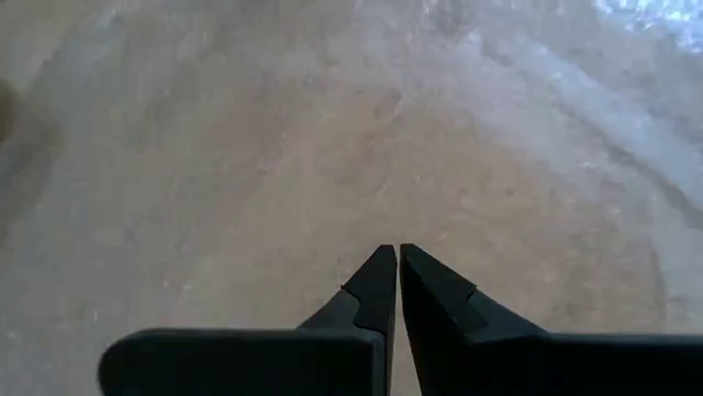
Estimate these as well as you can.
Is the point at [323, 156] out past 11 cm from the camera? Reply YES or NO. YES
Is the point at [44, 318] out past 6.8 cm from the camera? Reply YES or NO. YES
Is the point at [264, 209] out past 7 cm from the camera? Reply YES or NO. YES
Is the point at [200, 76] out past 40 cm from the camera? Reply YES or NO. NO
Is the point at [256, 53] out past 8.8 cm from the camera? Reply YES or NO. YES
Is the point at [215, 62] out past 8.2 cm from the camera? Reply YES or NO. YES
